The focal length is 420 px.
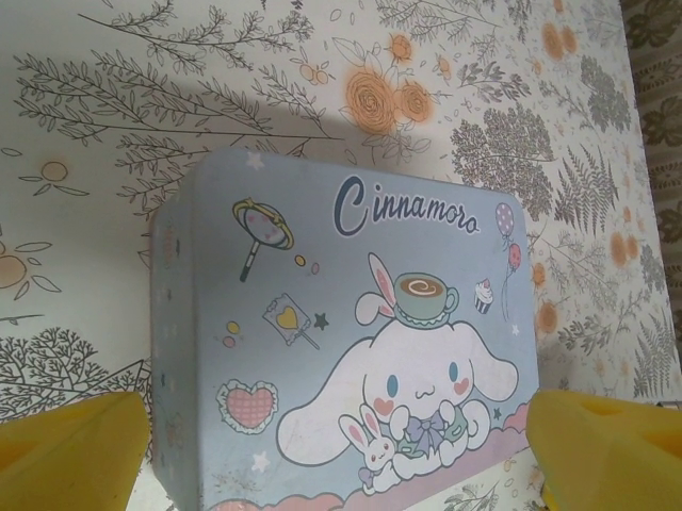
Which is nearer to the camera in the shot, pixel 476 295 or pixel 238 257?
pixel 238 257

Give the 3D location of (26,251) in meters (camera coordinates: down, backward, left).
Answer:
(-0.002, -0.155, 0.120)

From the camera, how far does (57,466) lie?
6.7 cm

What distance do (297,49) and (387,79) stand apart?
0.069m

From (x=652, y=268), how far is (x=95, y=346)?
0.606 m

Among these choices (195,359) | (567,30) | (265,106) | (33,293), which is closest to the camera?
(195,359)

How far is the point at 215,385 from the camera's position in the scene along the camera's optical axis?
0.117 meters

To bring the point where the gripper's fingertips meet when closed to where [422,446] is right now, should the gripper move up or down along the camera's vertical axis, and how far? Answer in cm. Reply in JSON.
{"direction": "down", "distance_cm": 4.0}

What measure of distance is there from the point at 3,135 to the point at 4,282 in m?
0.055

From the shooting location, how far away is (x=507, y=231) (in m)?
0.209

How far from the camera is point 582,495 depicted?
0.261 feet

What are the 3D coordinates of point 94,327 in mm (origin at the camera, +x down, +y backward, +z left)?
(29, -165, 100)

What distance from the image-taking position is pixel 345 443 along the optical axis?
0.141m

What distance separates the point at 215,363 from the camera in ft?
0.387

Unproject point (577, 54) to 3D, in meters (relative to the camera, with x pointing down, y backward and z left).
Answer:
(-0.226, -0.460, -0.260)

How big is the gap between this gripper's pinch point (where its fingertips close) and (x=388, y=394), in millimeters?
64

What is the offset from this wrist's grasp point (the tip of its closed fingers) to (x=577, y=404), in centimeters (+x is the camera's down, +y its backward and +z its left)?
(-0.4, 1.0, -4.5)

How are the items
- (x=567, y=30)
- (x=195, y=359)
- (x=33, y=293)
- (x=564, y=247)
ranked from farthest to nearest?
1. (x=567, y=30)
2. (x=564, y=247)
3. (x=33, y=293)
4. (x=195, y=359)

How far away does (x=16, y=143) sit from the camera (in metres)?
0.157

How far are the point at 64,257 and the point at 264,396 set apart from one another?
103mm

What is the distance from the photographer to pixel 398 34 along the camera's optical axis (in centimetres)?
29.0

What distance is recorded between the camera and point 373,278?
0.155 meters

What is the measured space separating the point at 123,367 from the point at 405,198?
135 mm

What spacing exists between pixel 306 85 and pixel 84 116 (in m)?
0.117

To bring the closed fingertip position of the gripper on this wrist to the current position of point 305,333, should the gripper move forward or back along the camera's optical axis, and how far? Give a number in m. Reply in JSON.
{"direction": "forward", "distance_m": 0.042}

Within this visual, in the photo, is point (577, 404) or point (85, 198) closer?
point (577, 404)

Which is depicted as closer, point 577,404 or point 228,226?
point 577,404
